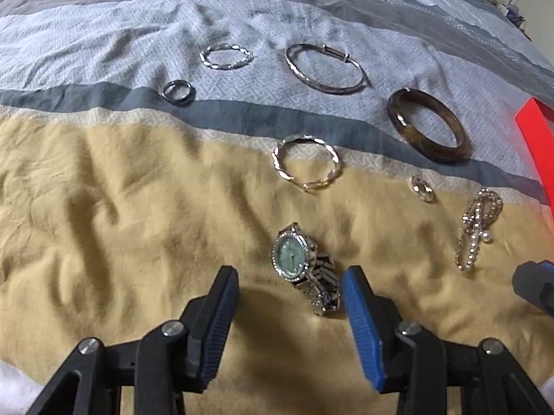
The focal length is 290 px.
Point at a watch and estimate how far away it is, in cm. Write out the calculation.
Pixel: (296, 261)
Edges: (277, 236), (339, 302)
Size in pixels = √((339 − 277)² + (302 − 236)²) = 91 px
Physical size ≈ 4.3 cm
Distance = focal length × physical size / size in pixels = 290 × 4.3 / 91 = 13.7 cm
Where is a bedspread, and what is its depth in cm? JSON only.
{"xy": [77, 205], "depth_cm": 12.4}
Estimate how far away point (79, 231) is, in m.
0.118
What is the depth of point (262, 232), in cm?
14.0
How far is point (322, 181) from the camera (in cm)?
16.3
